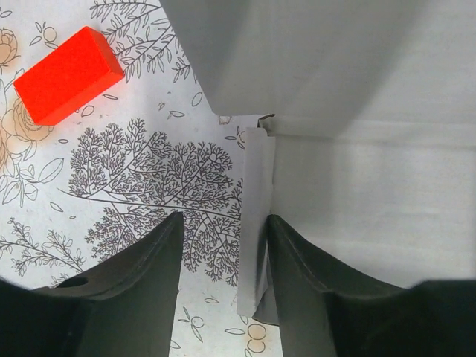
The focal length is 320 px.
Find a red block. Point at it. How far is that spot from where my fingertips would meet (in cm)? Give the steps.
Where the fingertips would meet: at (227, 222), depth ≈ 14.9 cm
Red block: at (78, 71), depth ≈ 15.0 cm
Forward = object depth - fingertip depth = 15.0 - 14.9 = 0.1 cm
Right of the fingertips ≈ -7.1 cm
Down from the fingertips ≈ -7.1 cm
Distance = √(forward² + right² + down²) = √(0.1² + (-7.1)² + (-7.1)²) = 10.0 cm
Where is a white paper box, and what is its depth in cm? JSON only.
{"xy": [398, 82], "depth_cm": 12.6}
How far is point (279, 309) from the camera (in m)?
0.119
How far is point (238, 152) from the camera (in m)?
0.153
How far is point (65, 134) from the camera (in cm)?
17.0
